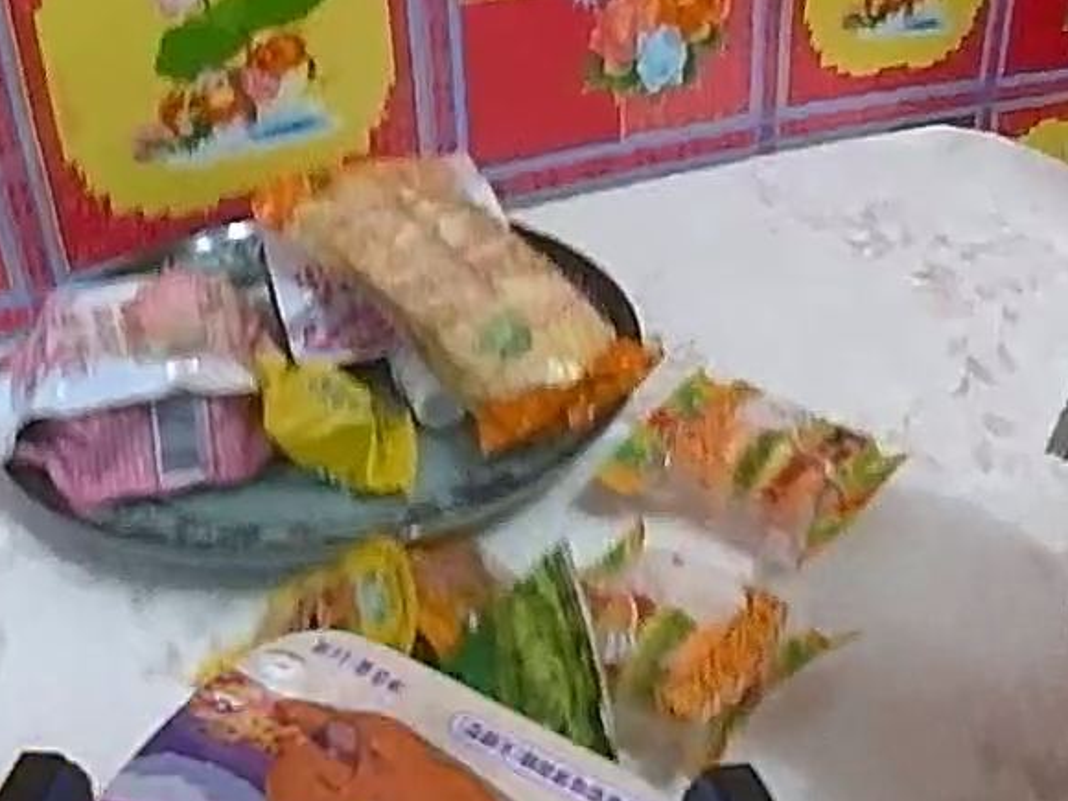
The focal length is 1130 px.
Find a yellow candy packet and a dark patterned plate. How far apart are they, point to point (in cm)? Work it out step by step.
Yellow candy packet: pixel (328, 420), depth ≈ 25.8 cm
Dark patterned plate: pixel (297, 529), depth ≈ 25.8 cm
Gap in the image plane ≈ 2.6 cm
Depth gap = 25.8 - 25.8 = 0.0 cm
Total distance = √(gap in the image plane² + depth gap²) = √(2.6² + 0.0²) = 2.6 cm
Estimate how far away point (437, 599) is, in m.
0.216
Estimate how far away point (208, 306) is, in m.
0.295
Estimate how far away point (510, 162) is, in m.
0.400
